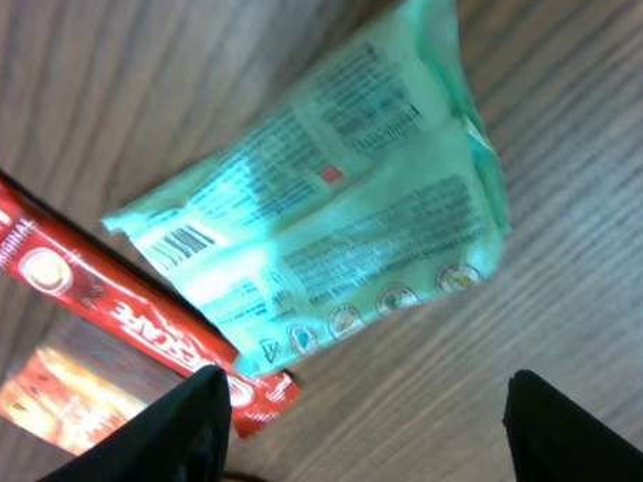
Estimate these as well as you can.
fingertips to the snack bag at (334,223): 5.2 cm
